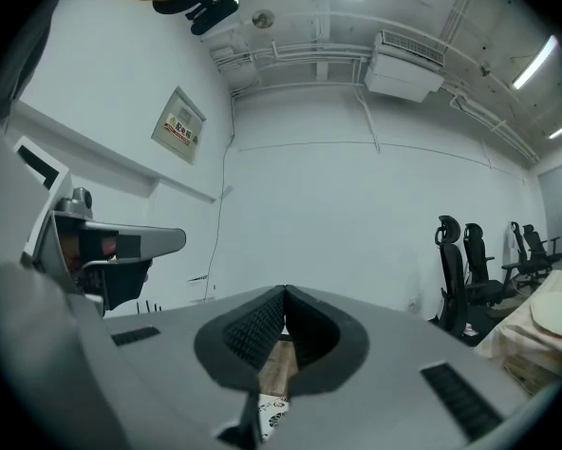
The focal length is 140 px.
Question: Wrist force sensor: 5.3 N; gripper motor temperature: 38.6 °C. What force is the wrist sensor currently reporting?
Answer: The wrist sensor is reporting a force of 5.3 N.

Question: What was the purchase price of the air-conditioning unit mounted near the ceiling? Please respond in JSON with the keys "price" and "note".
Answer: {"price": null, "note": "The price cannot be determined from the photo."}

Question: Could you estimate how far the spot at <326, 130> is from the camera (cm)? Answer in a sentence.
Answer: It's about 139 cm away.

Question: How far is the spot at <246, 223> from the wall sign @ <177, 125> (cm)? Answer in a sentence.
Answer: I get 107 cm.

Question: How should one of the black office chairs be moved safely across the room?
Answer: Push it slowly by its backrest.

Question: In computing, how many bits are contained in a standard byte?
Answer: Eight bits.

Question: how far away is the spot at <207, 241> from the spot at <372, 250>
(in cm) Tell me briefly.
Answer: About 156 cm, straight-line.

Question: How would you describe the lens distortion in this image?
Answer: Strong, wide-angle fisheye distortion.

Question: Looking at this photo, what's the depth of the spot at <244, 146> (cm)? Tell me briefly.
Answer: Somewhere near 154 cm.

